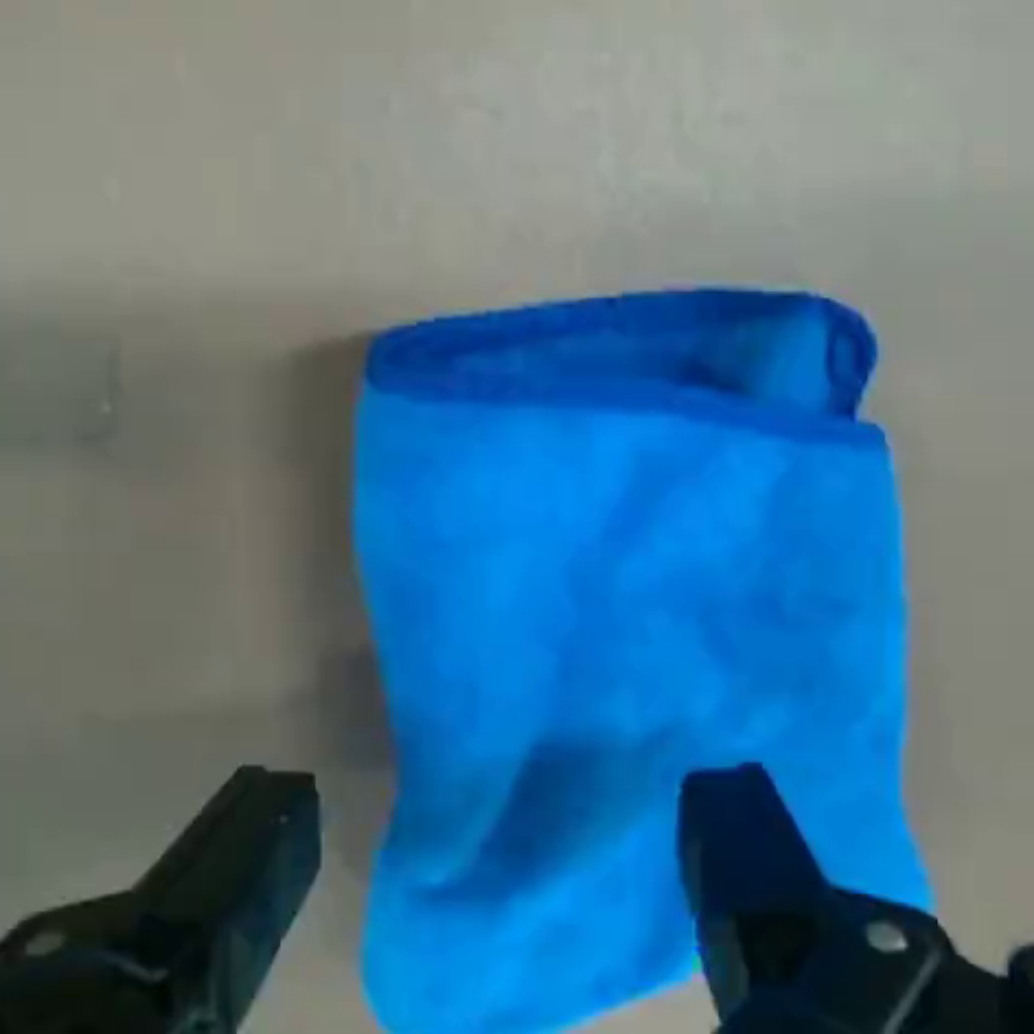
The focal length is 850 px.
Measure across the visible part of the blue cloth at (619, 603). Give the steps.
Actual size ≈ 14.8 cm
Endpoints: (596, 302), (650, 990)
Size in pixels = sqrt((650 - 596)^2 + (990 - 302)^2) = 690 px
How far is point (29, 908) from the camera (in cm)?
18.3
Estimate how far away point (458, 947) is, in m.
0.168
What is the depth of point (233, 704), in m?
0.179
